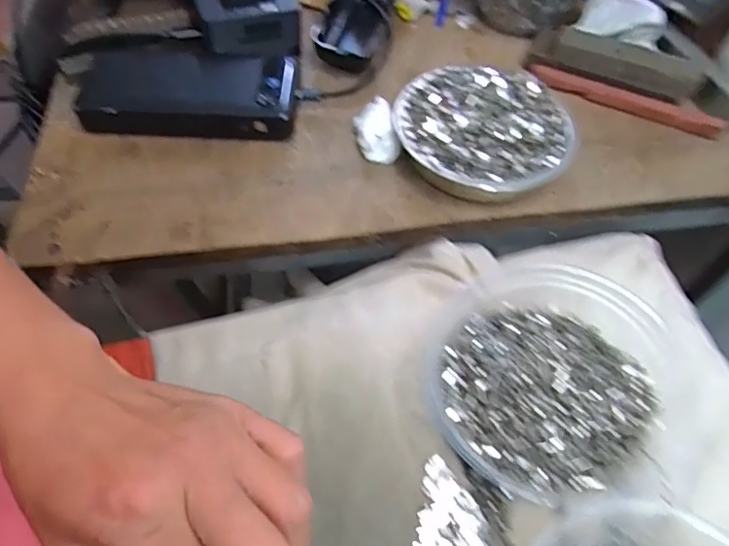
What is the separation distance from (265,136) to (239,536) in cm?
29.2

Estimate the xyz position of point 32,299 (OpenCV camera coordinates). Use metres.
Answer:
(-0.141, 0.011, 0.230)

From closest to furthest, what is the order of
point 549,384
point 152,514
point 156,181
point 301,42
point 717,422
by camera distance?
point 152,514, point 549,384, point 717,422, point 156,181, point 301,42

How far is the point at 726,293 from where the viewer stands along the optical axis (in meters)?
0.513

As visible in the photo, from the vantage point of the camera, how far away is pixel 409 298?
35.3 centimetres

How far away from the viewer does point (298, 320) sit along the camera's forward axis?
34.9 centimetres

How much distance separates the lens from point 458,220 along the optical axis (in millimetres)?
362

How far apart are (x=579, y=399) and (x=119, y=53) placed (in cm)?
39.7

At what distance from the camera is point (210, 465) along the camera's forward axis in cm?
17.4

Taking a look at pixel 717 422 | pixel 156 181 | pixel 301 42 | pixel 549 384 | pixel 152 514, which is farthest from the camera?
pixel 301 42

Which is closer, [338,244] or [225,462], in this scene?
[225,462]

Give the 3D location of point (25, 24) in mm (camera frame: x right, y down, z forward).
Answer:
(-331, -243, 530)

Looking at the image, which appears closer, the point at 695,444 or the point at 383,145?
the point at 695,444

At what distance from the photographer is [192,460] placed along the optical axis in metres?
0.172

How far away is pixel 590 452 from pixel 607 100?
0.285 metres

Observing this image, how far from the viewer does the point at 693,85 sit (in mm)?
413

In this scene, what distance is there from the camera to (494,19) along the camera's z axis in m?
0.480

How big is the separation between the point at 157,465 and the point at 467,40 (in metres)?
0.439

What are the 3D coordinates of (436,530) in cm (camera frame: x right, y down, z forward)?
(3.7, 13.2, 27.7)

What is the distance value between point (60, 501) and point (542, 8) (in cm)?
46.9

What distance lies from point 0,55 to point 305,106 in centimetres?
34.7

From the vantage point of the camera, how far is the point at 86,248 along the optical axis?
0.337 metres

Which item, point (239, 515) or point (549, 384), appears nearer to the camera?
point (239, 515)
